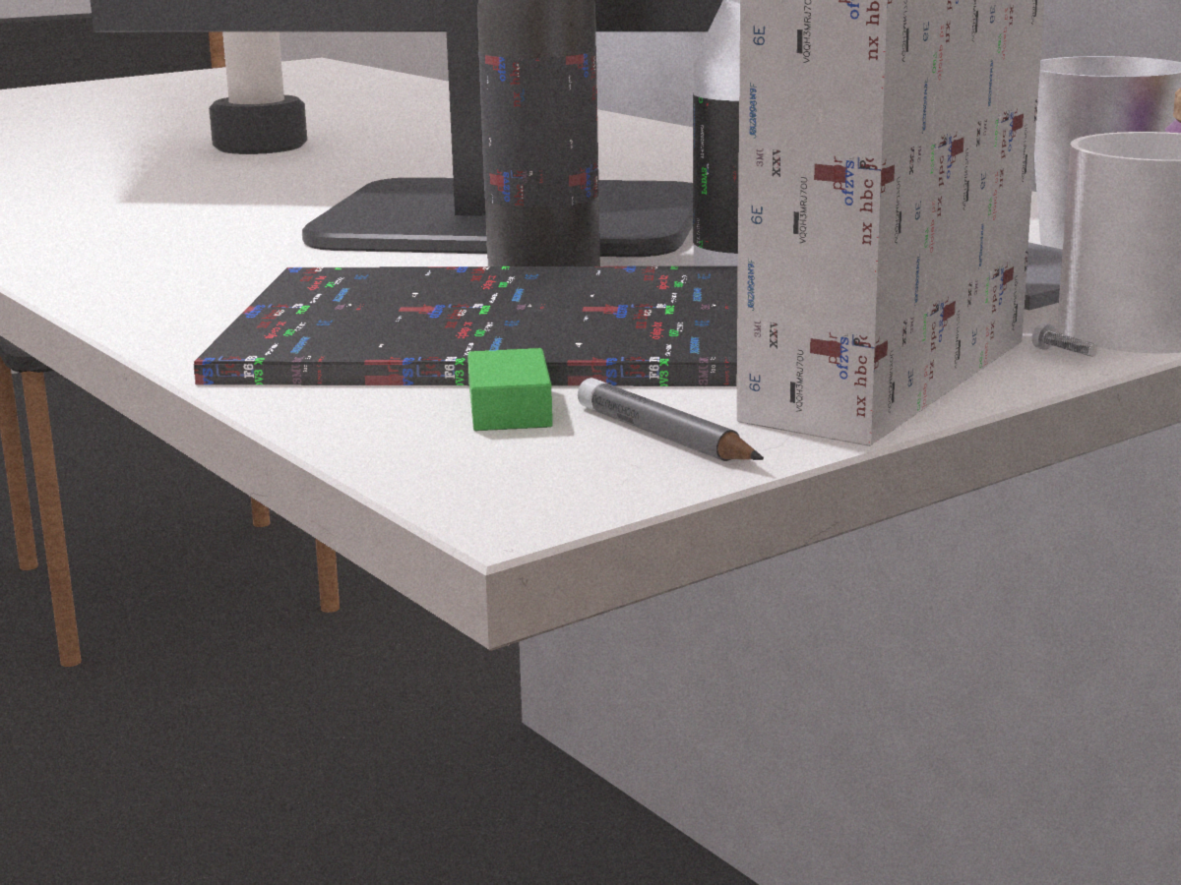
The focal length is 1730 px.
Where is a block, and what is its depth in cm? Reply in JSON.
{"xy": [510, 389], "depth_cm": 67.3}
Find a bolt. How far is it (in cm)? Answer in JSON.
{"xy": [1052, 338], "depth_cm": 76.0}
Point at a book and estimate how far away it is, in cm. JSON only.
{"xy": [482, 315], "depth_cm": 80.1}
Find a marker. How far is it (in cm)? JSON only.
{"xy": [665, 421], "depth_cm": 65.7}
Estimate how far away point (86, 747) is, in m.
2.21
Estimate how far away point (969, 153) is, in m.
0.69
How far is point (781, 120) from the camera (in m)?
0.63
